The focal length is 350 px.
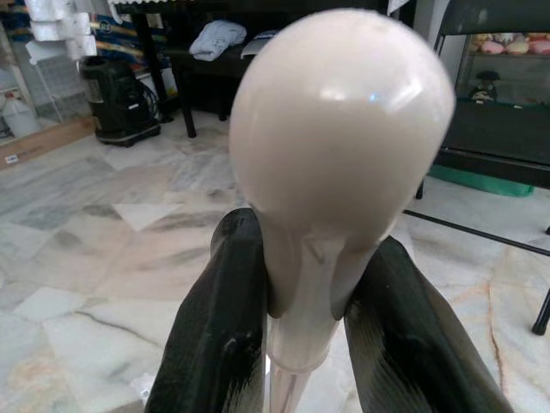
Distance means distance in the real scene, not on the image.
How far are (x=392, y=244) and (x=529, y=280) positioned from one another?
1.11 metres

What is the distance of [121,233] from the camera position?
1227 mm

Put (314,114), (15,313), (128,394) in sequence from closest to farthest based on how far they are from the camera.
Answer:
(314,114)
(128,394)
(15,313)

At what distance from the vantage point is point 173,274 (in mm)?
1047

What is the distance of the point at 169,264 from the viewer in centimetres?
108.3

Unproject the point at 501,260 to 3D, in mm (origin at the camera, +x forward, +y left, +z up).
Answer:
(1010, -651, -162)

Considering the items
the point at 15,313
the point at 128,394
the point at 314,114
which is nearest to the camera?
the point at 314,114

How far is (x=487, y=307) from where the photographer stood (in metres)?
0.89

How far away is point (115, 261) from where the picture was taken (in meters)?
1.11

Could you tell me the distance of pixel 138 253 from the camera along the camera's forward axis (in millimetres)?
1135

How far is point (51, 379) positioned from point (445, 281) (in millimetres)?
1015

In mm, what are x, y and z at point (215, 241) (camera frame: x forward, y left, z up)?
(104, 18, -11)

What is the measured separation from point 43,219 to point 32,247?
16.6 cm

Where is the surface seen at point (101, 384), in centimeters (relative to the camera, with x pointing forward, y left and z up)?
(79.4, 39.9, -40.9)

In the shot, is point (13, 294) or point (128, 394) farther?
point (13, 294)

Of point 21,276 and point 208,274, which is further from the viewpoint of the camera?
point 21,276

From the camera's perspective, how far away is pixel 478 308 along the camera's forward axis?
2.910 ft

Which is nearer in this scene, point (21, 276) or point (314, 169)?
point (314, 169)

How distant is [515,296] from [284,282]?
3.499 ft

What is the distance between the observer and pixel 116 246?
3.846 ft

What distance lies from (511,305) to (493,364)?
0.19m

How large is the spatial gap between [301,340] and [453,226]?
0.93m

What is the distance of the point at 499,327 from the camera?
33.10 inches
